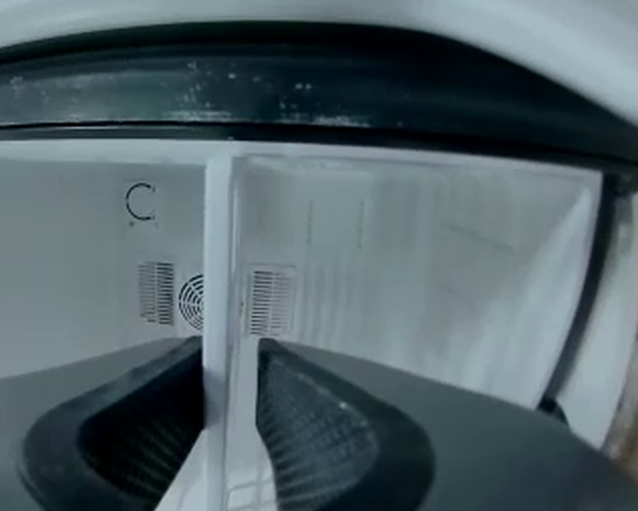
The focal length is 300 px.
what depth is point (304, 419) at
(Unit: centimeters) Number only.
8.8
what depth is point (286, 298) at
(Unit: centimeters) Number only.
36.3
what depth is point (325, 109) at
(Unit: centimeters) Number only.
7.1
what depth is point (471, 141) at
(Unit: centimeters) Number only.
10.4
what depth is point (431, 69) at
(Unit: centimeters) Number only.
6.6
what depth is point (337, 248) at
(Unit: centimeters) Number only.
34.1
